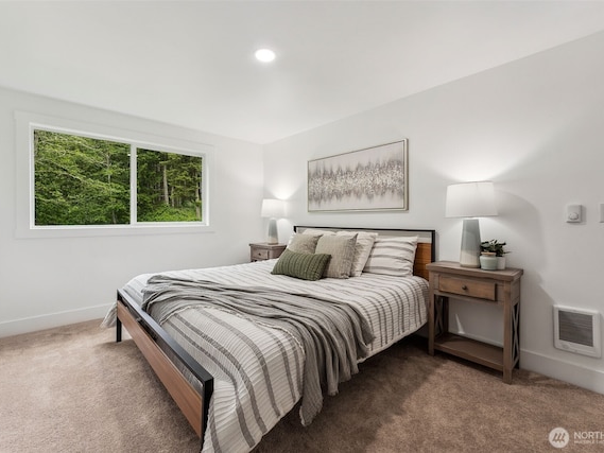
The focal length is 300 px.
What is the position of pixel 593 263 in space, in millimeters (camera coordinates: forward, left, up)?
(1983, -1978, -252)

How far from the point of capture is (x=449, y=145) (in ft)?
8.88

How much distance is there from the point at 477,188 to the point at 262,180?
131 inches

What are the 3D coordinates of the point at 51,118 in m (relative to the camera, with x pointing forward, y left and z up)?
(3.09, 2.55, 1.10)

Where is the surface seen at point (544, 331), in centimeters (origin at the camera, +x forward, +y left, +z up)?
(219, -181, -78)

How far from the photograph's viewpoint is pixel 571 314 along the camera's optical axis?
2069 mm

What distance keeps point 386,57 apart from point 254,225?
315 centimetres

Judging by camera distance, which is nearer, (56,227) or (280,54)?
(280,54)

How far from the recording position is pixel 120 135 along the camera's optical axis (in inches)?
139

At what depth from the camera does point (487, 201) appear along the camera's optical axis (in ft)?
7.24

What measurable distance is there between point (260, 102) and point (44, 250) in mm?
2699

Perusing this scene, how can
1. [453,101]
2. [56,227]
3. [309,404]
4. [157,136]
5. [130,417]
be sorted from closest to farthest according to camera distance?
[309,404] → [130,417] → [453,101] → [56,227] → [157,136]

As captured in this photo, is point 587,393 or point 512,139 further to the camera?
point 512,139

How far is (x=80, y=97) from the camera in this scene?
9.97ft

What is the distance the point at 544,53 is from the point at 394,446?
2814 mm

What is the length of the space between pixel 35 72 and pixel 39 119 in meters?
0.65

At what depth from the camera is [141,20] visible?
190 centimetres

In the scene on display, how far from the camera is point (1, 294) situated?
2.89 metres

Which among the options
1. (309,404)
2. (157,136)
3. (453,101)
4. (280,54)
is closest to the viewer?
(309,404)

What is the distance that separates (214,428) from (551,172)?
2.65 meters

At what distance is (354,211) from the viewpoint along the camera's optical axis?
3.52 metres

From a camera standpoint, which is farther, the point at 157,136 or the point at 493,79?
the point at 157,136

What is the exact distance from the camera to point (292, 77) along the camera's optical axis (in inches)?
102
